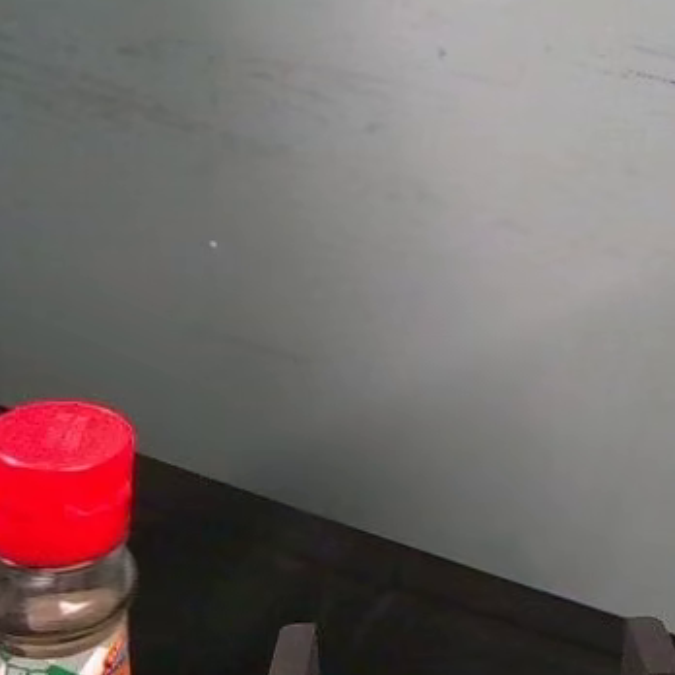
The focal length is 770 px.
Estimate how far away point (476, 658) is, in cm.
34.8
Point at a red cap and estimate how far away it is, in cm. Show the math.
Position in the image: (59, 458)
Opposite edges: (57, 402), (57, 567)
Apparent size = 567 - 402 = 165 px
Actual size ≈ 3.4 cm
Distance from the camera = focal length * actual size / apparent size = 770 * 3.4 / 165 = 15.9 cm
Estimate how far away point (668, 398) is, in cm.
66.9
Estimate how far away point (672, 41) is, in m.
0.57
